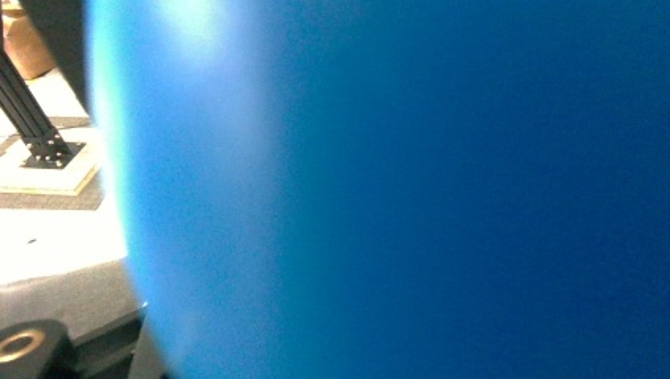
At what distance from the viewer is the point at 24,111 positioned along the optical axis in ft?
5.064

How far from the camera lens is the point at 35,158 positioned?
5.306 ft

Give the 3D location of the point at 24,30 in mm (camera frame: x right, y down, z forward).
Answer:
(-2106, -1076, 2325)

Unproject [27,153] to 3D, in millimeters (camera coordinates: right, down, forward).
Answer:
(-1478, -169, 1643)

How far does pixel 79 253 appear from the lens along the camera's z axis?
4.108 ft

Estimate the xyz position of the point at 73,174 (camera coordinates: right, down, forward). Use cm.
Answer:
(-118.8, -6.6, 155.1)

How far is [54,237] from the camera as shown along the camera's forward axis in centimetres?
130.8

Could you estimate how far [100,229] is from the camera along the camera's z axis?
134.4 cm

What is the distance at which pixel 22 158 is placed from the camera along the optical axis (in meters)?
1.615

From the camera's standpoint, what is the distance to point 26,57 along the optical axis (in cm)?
235.1

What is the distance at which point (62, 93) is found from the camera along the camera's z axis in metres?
2.156

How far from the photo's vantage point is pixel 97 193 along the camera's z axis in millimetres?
1504
